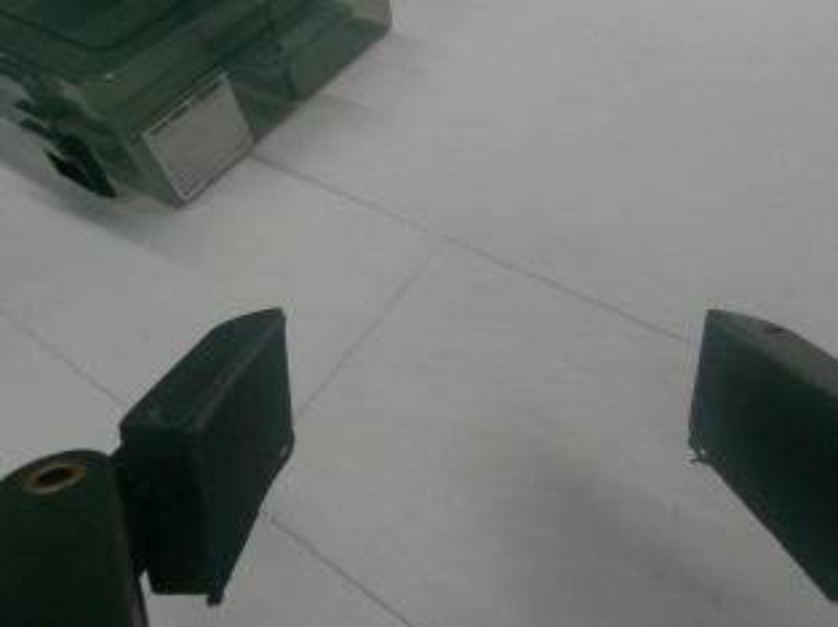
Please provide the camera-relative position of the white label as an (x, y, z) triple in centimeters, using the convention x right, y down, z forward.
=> (-7.8, -5.9, 18.9)
